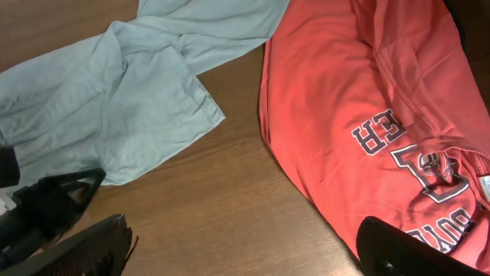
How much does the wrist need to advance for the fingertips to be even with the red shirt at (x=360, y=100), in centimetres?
30.7 centimetres ahead.
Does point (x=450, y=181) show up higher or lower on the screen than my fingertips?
In the image, point (x=450, y=181) appears higher than the fingertips.
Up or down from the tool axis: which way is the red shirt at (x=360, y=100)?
Move the gripper down.
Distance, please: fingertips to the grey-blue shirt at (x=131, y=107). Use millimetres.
The gap is 380 millimetres.
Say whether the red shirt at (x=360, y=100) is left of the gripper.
No.
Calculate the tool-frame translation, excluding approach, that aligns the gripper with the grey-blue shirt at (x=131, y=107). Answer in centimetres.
Move 18.9 centimetres left and 5.6 centimetres down.
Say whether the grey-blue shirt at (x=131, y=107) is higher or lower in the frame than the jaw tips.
The grey-blue shirt at (x=131, y=107) is higher in the frame.
